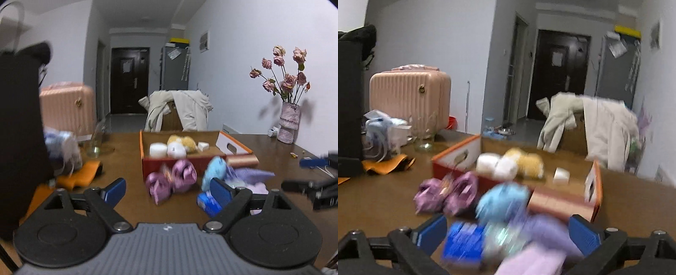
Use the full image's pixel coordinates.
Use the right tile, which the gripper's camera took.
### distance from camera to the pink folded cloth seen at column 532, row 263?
23.6 cm

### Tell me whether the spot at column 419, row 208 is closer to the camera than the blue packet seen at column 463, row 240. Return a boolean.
false

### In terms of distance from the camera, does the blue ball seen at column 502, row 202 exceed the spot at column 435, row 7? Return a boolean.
false

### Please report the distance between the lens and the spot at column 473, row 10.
270.9 cm

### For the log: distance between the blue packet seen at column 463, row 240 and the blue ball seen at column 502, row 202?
7.8 cm

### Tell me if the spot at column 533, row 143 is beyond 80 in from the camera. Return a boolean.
true

